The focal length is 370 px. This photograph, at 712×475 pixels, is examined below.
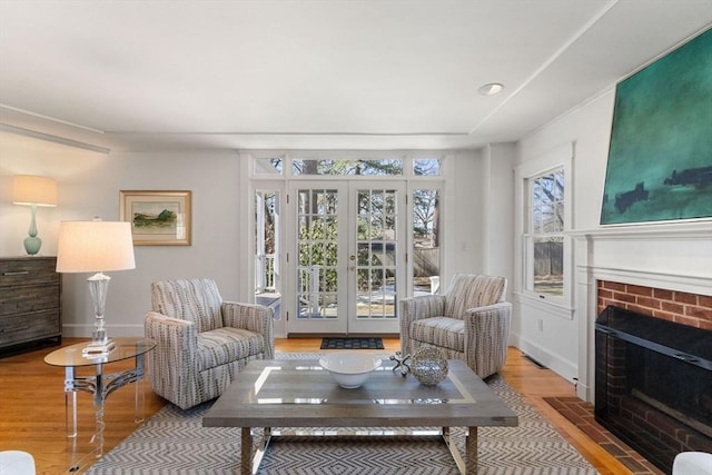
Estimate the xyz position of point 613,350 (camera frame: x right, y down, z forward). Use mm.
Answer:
(1639, 722, 2375)

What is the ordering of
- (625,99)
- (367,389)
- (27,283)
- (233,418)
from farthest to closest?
(27,283) > (625,99) > (367,389) > (233,418)

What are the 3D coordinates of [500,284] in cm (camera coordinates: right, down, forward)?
(130, 42, 337)

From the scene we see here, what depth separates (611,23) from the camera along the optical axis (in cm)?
191

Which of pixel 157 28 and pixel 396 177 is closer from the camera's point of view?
pixel 157 28

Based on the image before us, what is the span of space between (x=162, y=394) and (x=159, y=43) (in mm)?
2283

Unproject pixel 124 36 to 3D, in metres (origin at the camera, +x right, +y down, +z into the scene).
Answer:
(-1.28, -1.11, 2.05)

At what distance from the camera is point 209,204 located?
4.50 meters

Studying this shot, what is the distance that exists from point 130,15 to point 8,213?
364 cm

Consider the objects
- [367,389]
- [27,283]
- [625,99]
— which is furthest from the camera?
[27,283]

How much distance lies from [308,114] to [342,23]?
137cm

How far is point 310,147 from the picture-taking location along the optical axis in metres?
4.38

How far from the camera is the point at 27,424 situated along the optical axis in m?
2.44

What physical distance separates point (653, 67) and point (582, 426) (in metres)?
2.30

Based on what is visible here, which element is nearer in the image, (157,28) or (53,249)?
(157,28)

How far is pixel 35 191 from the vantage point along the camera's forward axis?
402 centimetres

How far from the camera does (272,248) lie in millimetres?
4680

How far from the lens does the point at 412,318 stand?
343 cm

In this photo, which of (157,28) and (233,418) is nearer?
(233,418)

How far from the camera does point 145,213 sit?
4.50 metres

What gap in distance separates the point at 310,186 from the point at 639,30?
3.35m

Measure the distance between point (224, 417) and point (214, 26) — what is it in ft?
6.30

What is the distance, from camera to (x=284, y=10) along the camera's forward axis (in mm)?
1815
